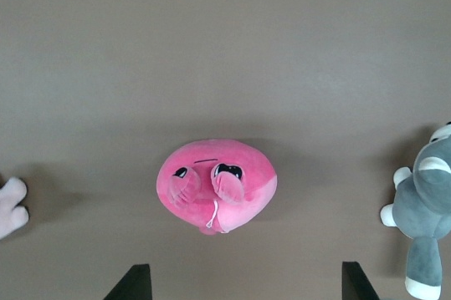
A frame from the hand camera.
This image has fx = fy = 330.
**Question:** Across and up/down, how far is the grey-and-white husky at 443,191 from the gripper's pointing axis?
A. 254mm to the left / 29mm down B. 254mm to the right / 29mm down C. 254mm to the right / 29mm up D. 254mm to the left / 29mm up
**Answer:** B.

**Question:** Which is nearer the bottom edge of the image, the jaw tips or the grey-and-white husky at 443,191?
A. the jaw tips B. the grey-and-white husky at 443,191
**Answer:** A.

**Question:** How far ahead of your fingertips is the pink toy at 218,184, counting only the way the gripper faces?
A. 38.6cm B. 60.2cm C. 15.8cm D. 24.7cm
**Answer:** D.

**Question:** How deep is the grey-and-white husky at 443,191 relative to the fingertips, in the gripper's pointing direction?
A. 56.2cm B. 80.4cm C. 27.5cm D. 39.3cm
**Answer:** C.

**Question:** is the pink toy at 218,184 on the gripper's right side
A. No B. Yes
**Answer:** A.

